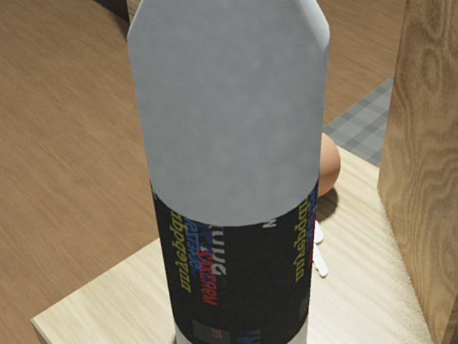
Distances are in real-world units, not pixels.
Query: Tell me how far it is between the point at (7, 6) and the point at (103, 236).
Result: 118.3 centimetres
Query: How much extra distance from the camera does the point at (103, 236) have compared with the point at (456, 294)?
Result: 107.3 centimetres
Query: Based on this photo, what's the distance between the point at (138, 239) and the point at (307, 191)?
Result: 116.4 centimetres
Query: Between the point at (138, 239) and the point at (284, 210), which is further from where the shot was taken?
Result: The point at (138, 239)
Query: Need depth of the point at (307, 191) from the camera.
Result: 31.5 centimetres
Query: Estimate the distance between the camera and the point at (456, 317).
Result: 39.8 centimetres
